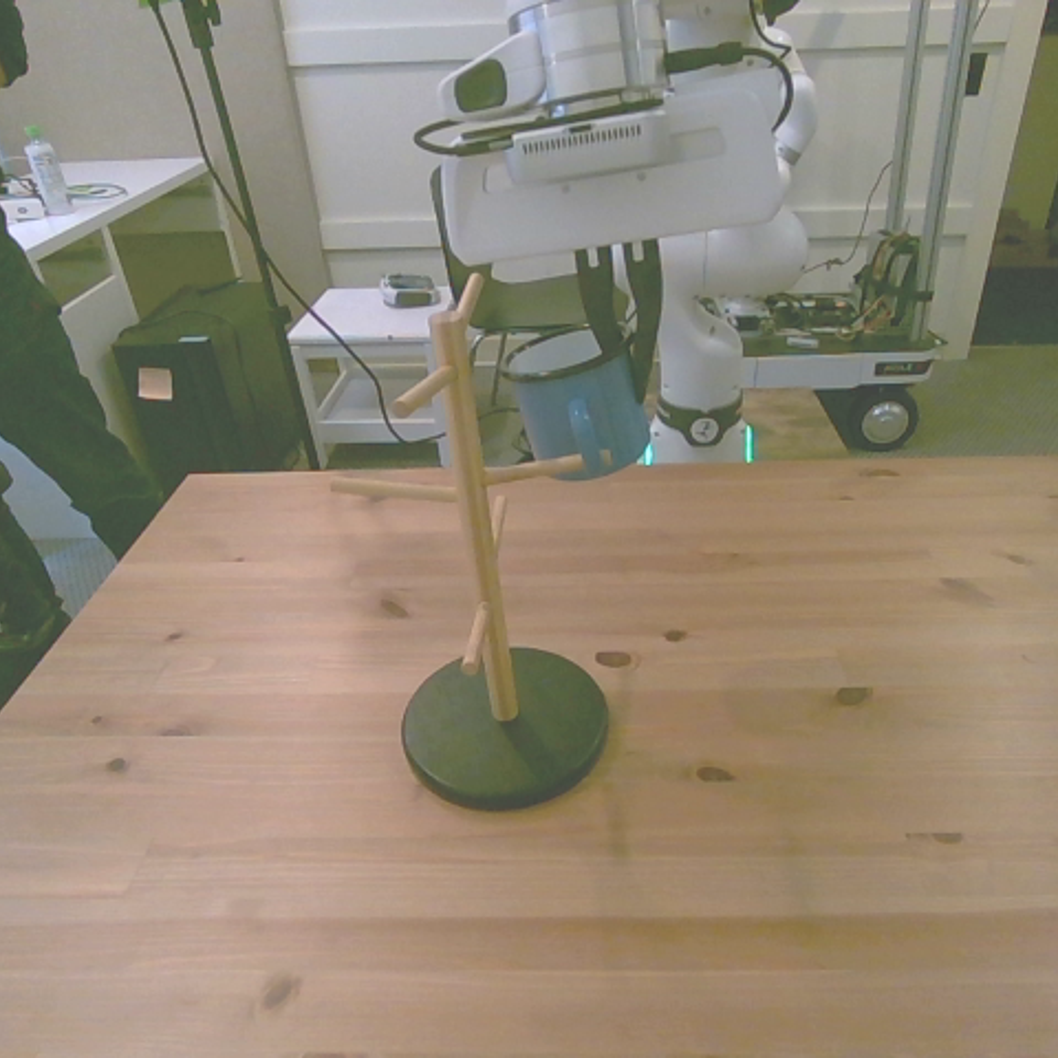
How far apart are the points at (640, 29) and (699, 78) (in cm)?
4.6
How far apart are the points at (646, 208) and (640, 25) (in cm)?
9.2
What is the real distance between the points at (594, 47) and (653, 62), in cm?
3.6
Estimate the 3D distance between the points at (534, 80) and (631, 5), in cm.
6.2
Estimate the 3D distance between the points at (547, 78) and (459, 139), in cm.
6.5
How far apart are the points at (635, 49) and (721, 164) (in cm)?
7.6
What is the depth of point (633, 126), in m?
0.485
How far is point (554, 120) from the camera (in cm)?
49.6
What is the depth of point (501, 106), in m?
0.483
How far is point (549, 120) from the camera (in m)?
0.497
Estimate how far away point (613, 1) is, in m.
0.448
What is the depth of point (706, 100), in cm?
47.7
